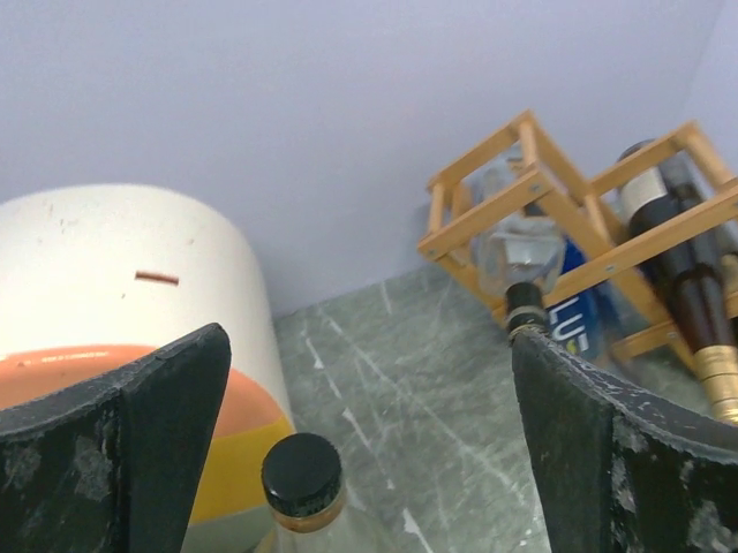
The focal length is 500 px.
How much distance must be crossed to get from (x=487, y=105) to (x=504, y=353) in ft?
0.934

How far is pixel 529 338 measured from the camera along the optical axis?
13.2cm

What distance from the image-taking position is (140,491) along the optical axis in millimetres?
98

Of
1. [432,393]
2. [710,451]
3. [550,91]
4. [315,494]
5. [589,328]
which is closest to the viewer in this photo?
[710,451]

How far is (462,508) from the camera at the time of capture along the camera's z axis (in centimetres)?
41.5

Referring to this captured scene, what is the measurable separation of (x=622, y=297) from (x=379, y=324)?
26.9cm

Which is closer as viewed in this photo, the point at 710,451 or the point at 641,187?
the point at 710,451

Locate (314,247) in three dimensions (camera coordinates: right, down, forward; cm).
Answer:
(-6.2, -3.3, 57.2)

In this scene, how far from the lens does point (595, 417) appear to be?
88 mm

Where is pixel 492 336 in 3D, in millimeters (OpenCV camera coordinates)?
(143, 70, 567)

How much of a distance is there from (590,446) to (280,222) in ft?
1.548

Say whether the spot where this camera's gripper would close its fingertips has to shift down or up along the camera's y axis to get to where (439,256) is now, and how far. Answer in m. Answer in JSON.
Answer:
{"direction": "up", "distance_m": 0.036}

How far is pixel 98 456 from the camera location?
0.275ft

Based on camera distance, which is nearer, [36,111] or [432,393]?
[36,111]

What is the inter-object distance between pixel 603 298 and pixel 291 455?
38.7cm

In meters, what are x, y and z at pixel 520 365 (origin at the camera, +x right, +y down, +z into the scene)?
(0.043, 0.025, 0.139)

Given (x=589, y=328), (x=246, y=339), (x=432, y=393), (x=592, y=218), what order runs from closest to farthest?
(x=246, y=339), (x=589, y=328), (x=592, y=218), (x=432, y=393)

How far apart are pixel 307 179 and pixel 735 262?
0.416 meters

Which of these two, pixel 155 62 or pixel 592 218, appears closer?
pixel 155 62

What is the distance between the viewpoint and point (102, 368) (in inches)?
9.05

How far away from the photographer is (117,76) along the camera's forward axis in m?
0.391

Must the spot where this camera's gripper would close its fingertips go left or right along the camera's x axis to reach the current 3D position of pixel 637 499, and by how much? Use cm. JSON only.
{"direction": "right", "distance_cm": 4.1}

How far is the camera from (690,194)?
45.9 cm

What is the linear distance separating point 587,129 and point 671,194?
0.240 m

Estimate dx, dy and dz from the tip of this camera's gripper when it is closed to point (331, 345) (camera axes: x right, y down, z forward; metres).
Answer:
(-0.042, 0.059, 0.415)

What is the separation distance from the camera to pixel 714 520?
5.7cm

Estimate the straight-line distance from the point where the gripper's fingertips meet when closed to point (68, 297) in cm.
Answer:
18.1
